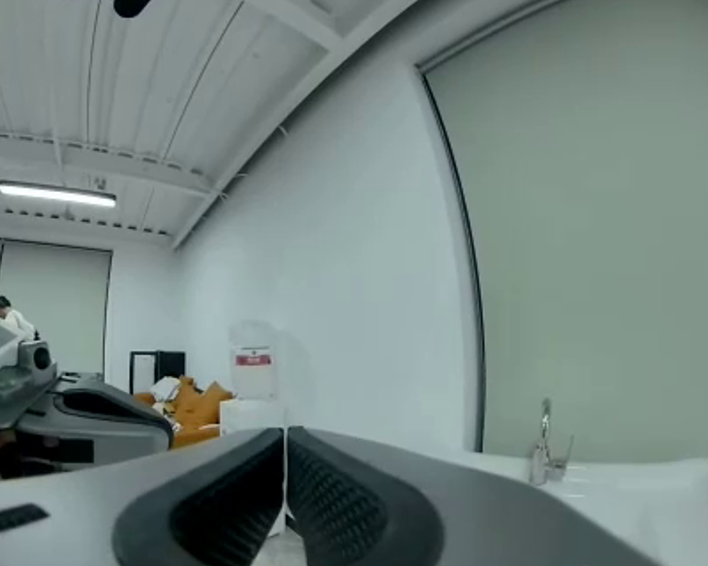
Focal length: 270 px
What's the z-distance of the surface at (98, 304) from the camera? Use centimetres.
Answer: 281.8cm
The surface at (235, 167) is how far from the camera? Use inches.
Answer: 84.2in
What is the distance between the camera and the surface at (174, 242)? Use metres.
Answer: 3.533m
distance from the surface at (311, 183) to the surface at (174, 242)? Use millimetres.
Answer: 3177mm
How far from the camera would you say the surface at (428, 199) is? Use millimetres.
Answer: 1055mm
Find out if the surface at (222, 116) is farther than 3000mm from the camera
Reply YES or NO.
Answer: NO
